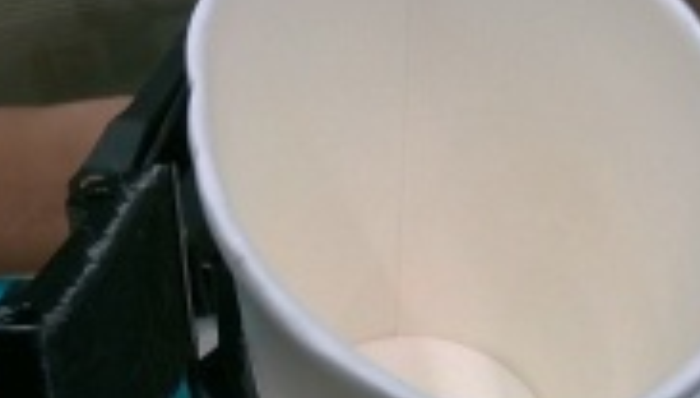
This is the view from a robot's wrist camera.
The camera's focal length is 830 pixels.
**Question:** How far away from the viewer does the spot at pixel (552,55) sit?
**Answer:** About 4.1 inches

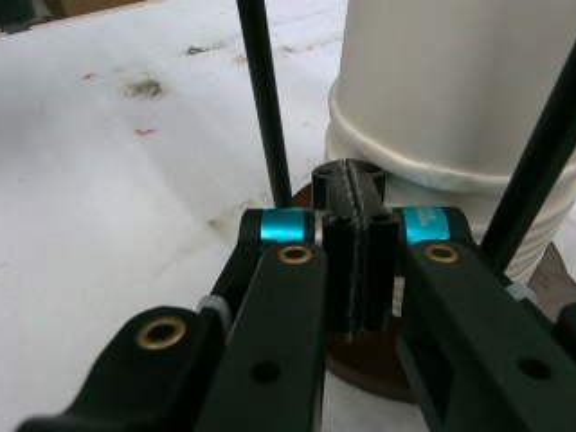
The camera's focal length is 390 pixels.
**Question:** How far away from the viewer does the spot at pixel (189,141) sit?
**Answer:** About 8.8 inches

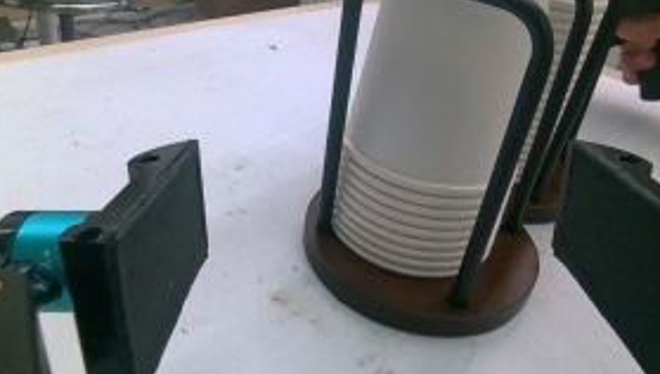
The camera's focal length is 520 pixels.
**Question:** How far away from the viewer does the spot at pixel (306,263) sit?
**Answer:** About 9.0 inches

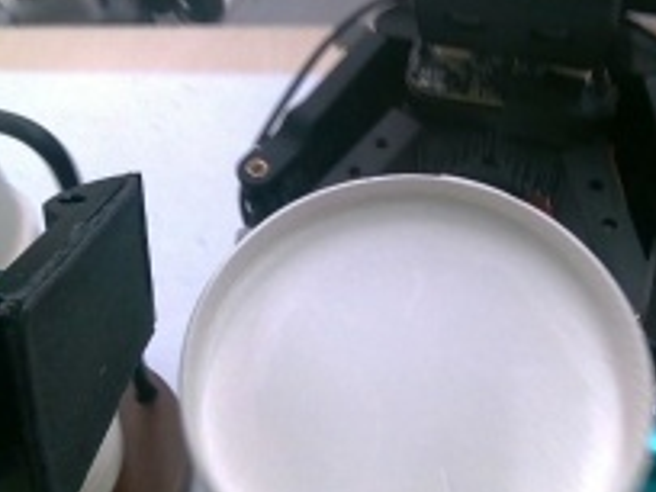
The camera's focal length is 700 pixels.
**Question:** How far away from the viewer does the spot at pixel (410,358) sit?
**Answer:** About 3.2 inches

